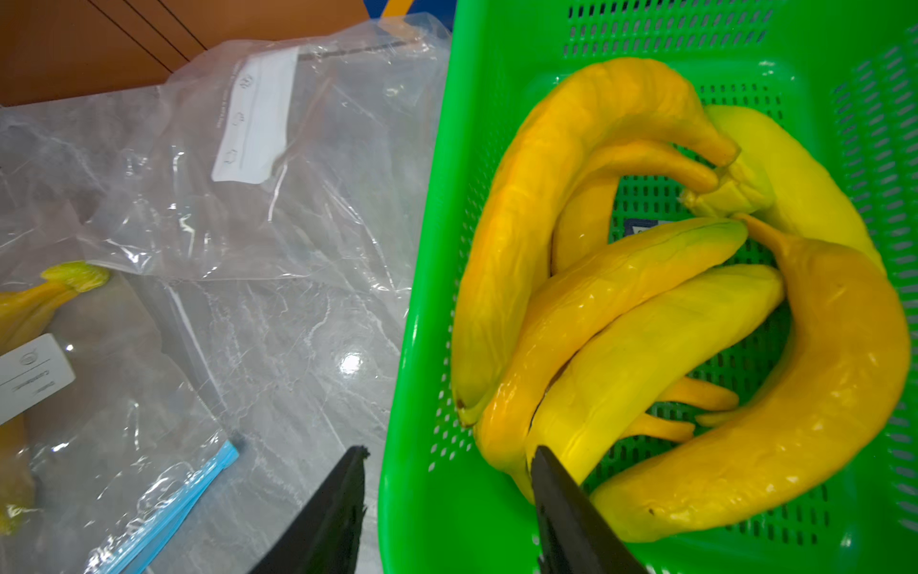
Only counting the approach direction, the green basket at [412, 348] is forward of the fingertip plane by 5.1 cm.
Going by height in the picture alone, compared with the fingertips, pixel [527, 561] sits lower.
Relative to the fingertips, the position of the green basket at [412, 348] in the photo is higher.
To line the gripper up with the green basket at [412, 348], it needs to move 1.7 cm to the left.
